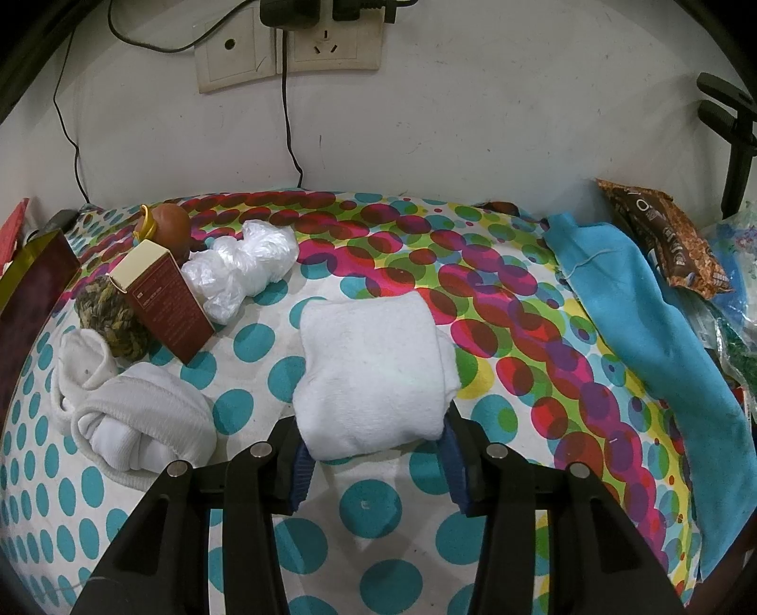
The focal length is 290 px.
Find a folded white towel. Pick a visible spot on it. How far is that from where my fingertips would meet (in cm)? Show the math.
Where the fingertips would meet: at (380, 401), depth: about 12.9 cm
Folded white towel: at (374, 373), depth: about 8.9 cm
Forward = object depth - fingertip depth = 8.9 - 12.9 = -4.0 cm
Right of the fingertips: about -0.2 cm
Down from the fingertips: about -2.0 cm
Straight-line distance = sqrt(forward^2 + right^2 + down^2) = sqrt((-4.0)^2 + (-0.2)^2 + (-2.0)^2) = 4.5 cm
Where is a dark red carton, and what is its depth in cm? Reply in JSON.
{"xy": [165, 303], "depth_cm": 10.9}
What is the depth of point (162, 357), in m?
0.136
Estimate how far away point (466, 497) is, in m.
0.063
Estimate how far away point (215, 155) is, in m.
0.229
